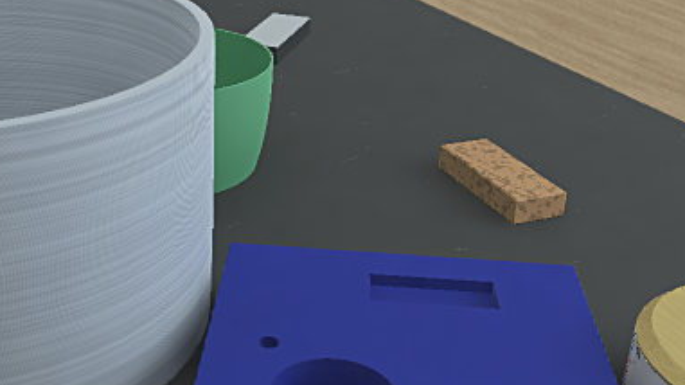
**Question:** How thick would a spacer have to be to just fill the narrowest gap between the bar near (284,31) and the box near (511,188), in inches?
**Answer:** 6.9 inches

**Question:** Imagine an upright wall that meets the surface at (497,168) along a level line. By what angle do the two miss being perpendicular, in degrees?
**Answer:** 0°

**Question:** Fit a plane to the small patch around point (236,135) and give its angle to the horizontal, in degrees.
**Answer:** 83°

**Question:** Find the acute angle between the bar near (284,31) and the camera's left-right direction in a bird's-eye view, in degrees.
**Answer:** 75°

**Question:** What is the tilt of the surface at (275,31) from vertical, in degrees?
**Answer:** 89°

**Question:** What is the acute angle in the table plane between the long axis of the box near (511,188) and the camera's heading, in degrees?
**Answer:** 27°

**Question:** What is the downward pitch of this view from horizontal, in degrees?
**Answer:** 26°

